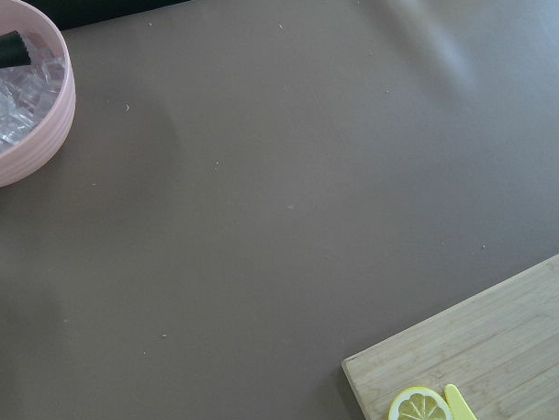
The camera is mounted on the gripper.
The z-distance from the camera to the spot at pixel (x=537, y=99) is 21 inches.
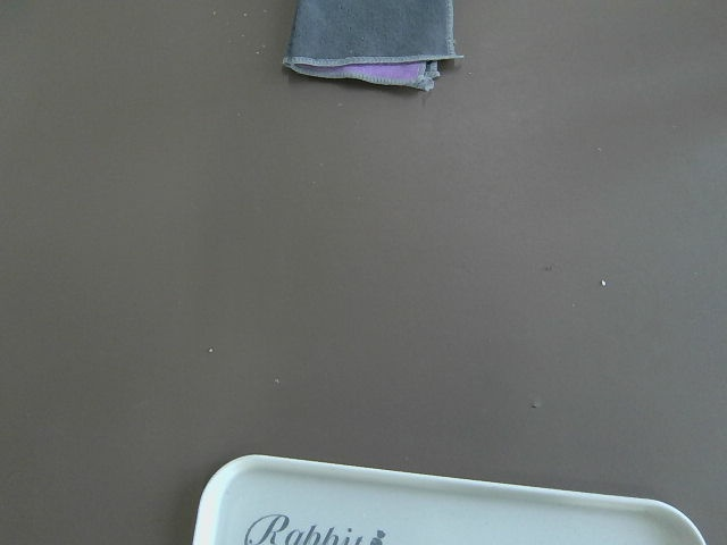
The z-distance from the camera to the spot at pixel (x=581, y=343) is 14 inches.
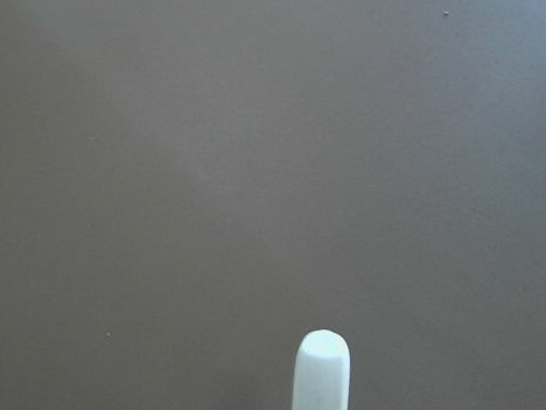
The z-distance from the camera to the spot at pixel (x=240, y=301) is 10 inches.
